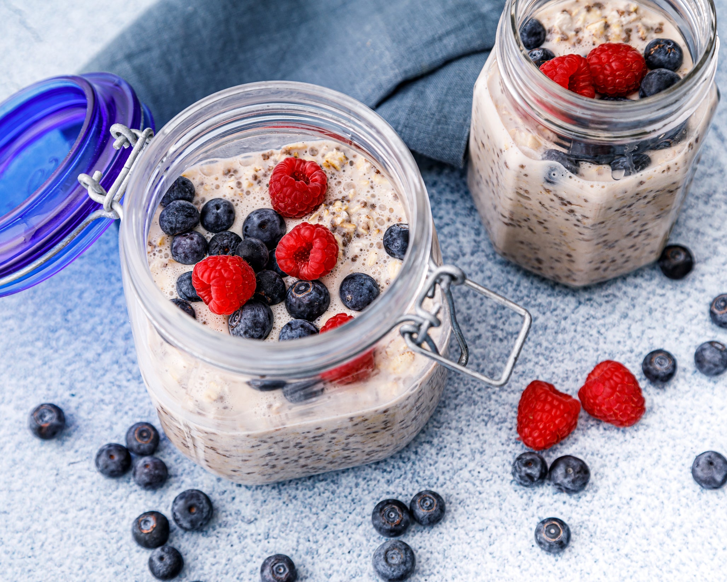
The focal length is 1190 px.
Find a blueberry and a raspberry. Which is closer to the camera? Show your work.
Blueberry: at (307, 300), depth ≈ 35.0 cm
Raspberry: at (545, 415), depth ≈ 40.7 cm
Compare the depths: 35.0 < 40.7
Closer to the camera: blueberry
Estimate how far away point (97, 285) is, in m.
0.451
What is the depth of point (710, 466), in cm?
40.9
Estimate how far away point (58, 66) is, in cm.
47.9
